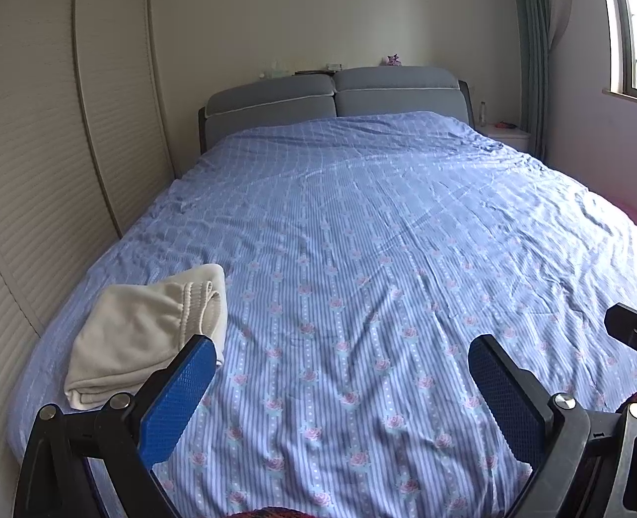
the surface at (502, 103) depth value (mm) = 1887
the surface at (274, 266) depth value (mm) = 611
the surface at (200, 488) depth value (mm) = 270
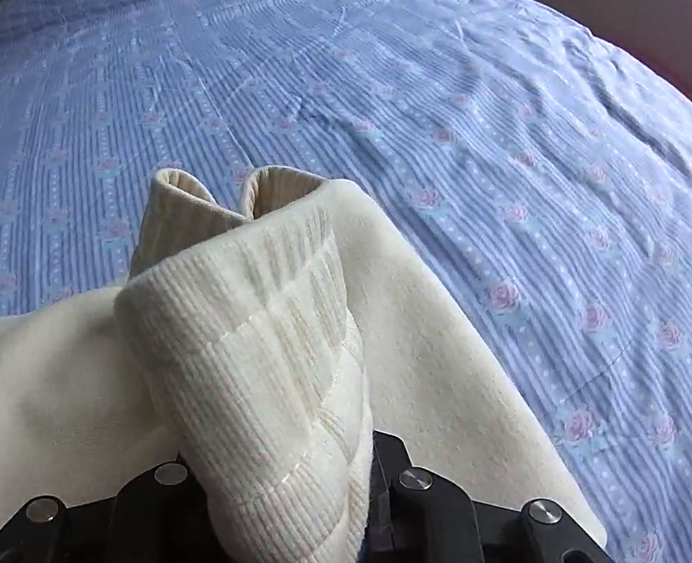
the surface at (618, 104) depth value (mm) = 378
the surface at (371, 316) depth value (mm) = 198
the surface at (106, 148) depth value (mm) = 334
